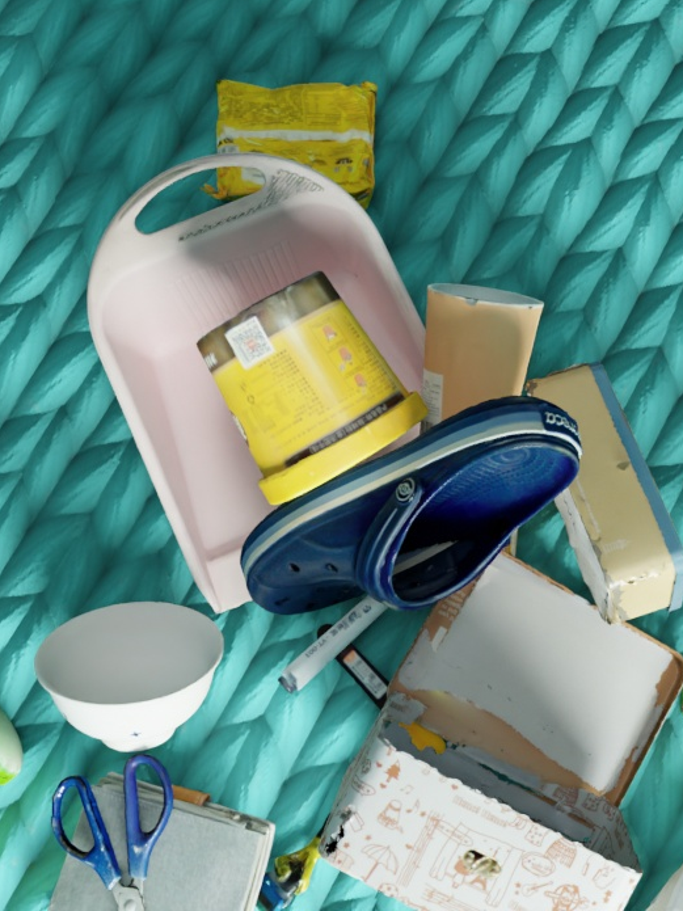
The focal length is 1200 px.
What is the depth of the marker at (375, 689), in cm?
83.1
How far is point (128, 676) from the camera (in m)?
0.763
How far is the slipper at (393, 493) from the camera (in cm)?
76.5
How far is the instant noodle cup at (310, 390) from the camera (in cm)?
76.9
